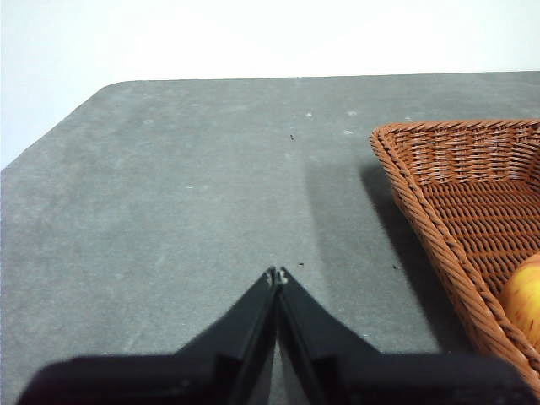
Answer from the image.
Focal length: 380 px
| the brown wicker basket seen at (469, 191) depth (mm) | 375 |
